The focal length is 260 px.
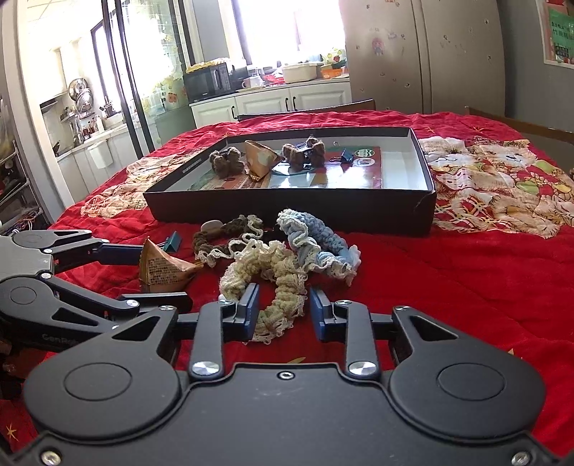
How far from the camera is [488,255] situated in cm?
16.5

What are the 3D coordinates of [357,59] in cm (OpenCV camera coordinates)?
(37.6, -86.4, 115.8)

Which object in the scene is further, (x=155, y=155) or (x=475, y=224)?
(x=155, y=155)

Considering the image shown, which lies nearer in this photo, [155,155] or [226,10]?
[155,155]

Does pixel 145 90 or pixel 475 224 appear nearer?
pixel 475 224

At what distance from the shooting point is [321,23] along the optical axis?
170.4 centimetres

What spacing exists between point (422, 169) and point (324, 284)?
0.562 ft

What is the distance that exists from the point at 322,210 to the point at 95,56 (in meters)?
4.154

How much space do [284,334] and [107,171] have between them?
325.1cm

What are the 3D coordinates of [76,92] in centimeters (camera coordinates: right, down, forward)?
(-291.9, -186.0, 251.3)

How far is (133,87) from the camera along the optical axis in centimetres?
152.2

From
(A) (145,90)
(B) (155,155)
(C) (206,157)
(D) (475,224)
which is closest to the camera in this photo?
(D) (475,224)

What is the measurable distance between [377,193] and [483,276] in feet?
0.344

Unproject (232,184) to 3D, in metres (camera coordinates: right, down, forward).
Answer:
(-0.071, -0.056, 0.349)

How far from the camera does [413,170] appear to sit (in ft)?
0.967

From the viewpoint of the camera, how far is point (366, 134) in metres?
0.372

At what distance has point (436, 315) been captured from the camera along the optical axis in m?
0.139

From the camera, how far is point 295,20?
5.762 ft

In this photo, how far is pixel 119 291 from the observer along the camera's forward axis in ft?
0.678

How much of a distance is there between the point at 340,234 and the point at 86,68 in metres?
4.346

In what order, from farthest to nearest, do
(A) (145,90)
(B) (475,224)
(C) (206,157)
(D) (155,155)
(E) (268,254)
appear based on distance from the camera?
(A) (145,90)
(D) (155,155)
(C) (206,157)
(B) (475,224)
(E) (268,254)

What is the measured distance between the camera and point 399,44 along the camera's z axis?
103.3 centimetres

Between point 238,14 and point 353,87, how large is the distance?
1.528 meters
